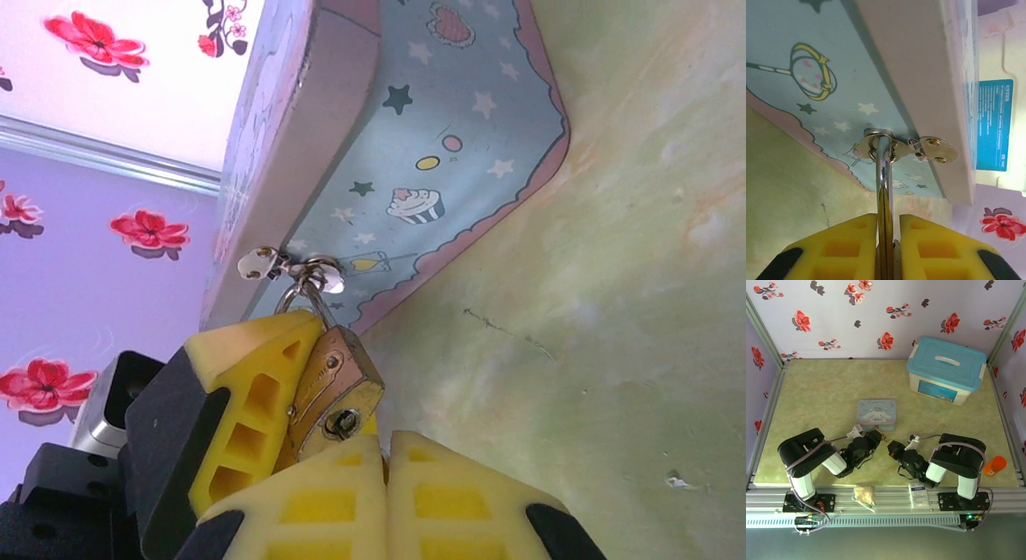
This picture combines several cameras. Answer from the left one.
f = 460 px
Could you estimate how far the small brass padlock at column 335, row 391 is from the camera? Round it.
That's 11cm.
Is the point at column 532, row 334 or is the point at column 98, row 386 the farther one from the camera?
Farther: the point at column 98, row 386
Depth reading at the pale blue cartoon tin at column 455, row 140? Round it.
I'd say 11cm.
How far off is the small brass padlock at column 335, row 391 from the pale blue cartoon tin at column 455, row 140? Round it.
roughly 7cm
